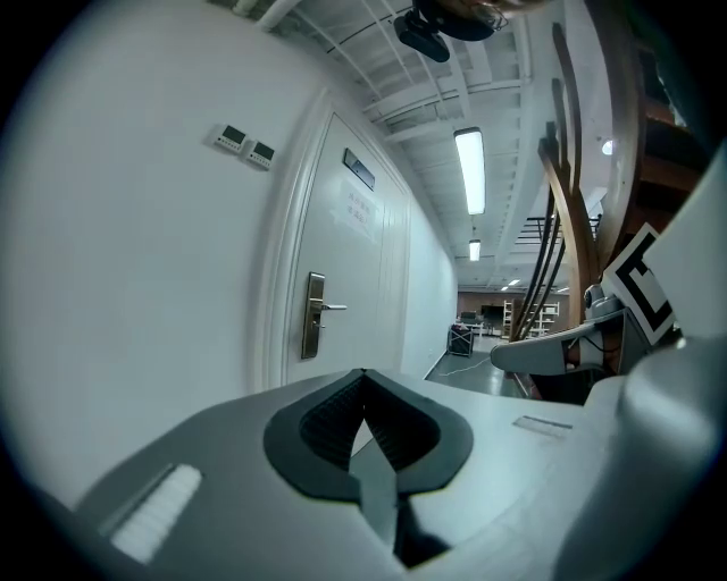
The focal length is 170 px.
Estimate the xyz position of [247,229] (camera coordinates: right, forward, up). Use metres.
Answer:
(-0.330, 0.422, 0.167)

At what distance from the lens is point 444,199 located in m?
2.09

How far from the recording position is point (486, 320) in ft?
13.53

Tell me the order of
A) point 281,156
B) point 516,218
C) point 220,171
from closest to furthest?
point 220,171, point 281,156, point 516,218

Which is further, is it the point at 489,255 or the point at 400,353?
the point at 489,255

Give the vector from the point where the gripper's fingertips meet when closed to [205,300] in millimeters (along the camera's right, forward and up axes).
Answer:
(-403, 230, 23)

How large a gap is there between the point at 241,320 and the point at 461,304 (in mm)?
4864

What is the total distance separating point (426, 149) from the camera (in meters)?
1.35

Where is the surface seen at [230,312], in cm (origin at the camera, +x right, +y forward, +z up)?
(-35.9, 39.3, -6.7)

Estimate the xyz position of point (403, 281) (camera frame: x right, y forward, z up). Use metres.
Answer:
(0.318, 1.316, 0.047)

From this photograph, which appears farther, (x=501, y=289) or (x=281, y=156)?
(x=501, y=289)

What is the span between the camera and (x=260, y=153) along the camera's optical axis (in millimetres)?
408

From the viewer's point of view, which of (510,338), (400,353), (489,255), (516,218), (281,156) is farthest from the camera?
(489,255)

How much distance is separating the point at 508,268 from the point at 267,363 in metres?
5.06

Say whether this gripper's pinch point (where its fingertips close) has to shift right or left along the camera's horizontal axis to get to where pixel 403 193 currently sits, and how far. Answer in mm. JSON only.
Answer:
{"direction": "right", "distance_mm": 340}

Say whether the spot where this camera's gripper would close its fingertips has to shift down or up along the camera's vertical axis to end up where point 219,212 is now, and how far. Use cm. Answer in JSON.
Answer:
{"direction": "up", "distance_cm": 25.3}

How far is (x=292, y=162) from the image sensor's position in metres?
0.51

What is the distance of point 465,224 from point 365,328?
278.6 centimetres

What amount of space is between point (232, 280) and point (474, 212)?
7.464ft

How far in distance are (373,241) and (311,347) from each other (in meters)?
0.66

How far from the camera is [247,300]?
0.43 metres

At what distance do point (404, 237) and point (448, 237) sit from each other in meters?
2.43

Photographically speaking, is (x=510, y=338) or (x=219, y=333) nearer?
(x=219, y=333)

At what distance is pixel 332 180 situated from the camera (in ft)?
2.26

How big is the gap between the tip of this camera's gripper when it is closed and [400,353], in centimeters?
127.7

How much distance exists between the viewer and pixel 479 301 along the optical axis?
4111 millimetres

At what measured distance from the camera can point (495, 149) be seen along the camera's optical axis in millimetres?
1111
